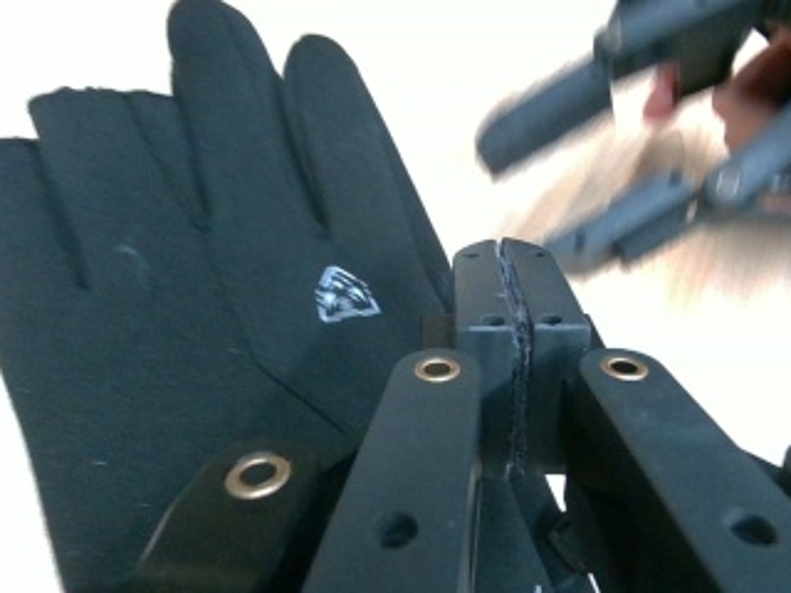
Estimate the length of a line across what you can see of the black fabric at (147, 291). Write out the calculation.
Physical size ≈ 11.7 cm
Opposite edges: (3, 373), (394, 152)
Size in the image = √((394 - 3)² + (373 - 152)²) = 449 px
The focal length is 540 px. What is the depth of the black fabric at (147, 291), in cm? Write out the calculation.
Depth = focal length × physical size / size in the image = 540 × 11.7 / 449 = 14.1 cm
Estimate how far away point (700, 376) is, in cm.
19.1
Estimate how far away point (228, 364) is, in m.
0.13
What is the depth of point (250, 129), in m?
0.16
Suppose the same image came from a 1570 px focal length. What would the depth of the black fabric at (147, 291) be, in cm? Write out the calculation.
Depth = focal length × physical size / size in the image = 1570 × 11.7 / 449 = 40.9 cm
